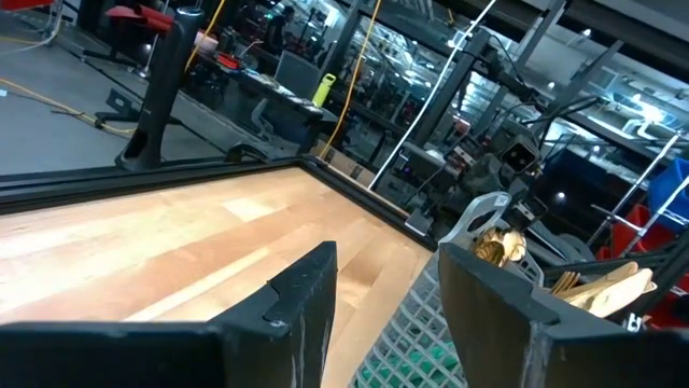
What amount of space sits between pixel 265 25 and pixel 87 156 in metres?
2.418

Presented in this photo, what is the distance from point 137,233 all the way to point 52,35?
14.239 feet

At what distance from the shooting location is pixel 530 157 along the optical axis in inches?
22.09

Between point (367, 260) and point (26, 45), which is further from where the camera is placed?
point (26, 45)

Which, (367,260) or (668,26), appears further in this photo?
(668,26)

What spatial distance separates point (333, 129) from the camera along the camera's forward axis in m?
2.514

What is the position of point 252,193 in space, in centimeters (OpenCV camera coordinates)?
(-15.5, -0.7, 56.8)

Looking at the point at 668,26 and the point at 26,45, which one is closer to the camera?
the point at 668,26

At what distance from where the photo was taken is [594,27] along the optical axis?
2.759 m

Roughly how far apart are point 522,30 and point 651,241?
198.2cm

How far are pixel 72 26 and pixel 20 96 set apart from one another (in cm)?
206.2

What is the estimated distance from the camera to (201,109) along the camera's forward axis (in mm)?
3812

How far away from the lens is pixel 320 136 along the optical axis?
2649 mm

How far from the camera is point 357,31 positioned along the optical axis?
3.495 metres

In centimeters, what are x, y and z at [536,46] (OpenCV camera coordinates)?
(165.8, -132.1, 302.6)

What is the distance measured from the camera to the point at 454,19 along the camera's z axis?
3238 mm

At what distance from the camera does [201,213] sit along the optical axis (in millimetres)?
442
